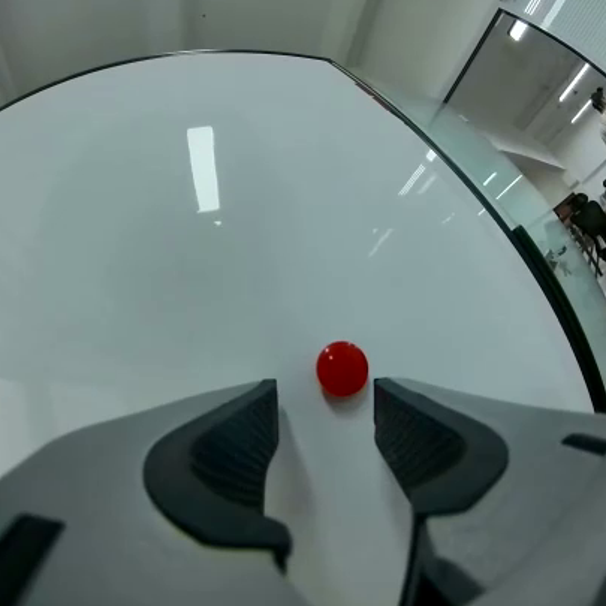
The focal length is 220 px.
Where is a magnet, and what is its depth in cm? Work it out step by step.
Pixel: (343, 370)
Edge pixels: (341, 341), (341, 395)
Apparent size = 395 - 341 = 54 px
Physical size ≈ 3.0 cm
Distance = focal length · physical size / apparent size = 220 · 3.0 / 54 = 12.2 cm
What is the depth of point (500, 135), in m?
1.945
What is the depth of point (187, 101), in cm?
21.2
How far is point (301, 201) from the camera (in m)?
0.176
